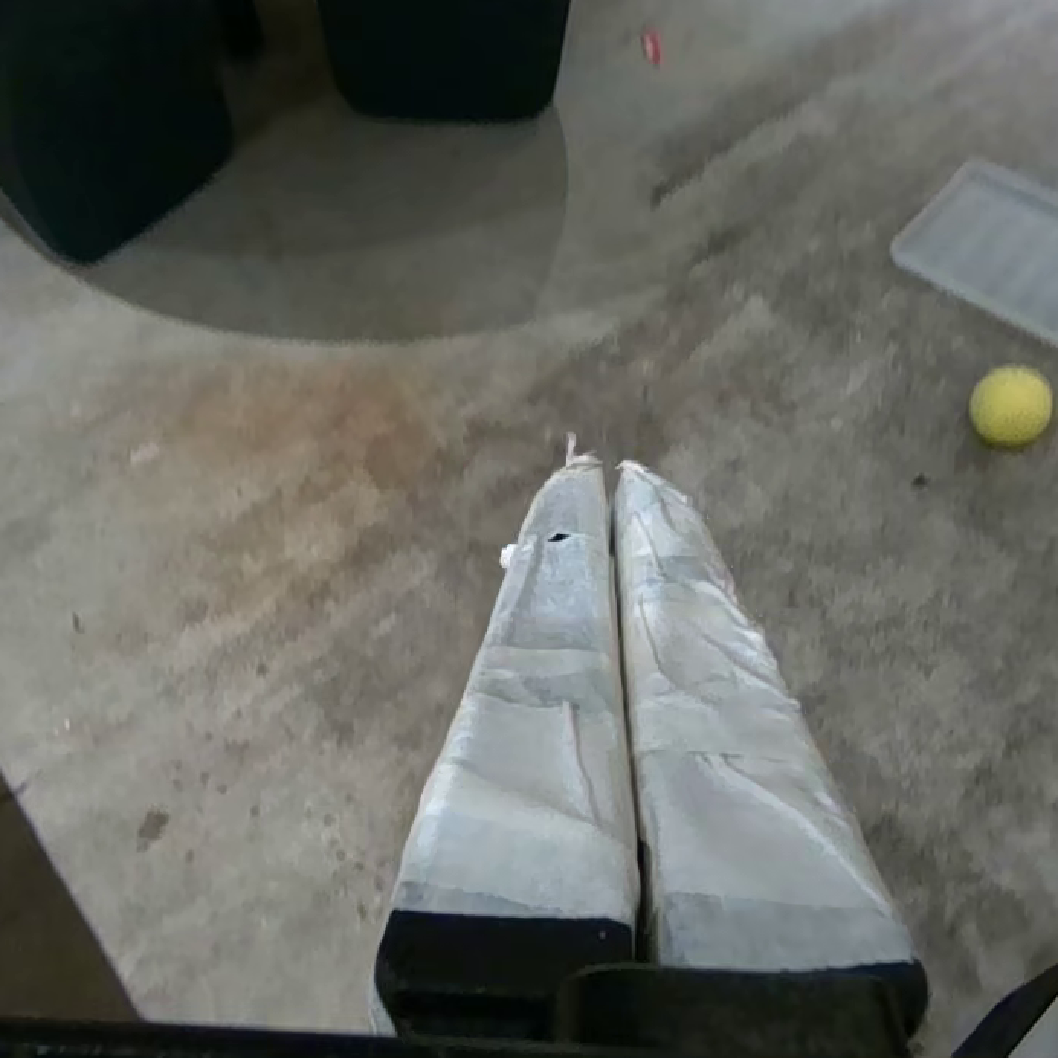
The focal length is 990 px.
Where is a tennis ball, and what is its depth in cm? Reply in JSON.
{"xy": [1009, 411], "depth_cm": 83.2}
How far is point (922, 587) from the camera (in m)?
0.804
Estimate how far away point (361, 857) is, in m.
0.710
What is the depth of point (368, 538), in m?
0.847
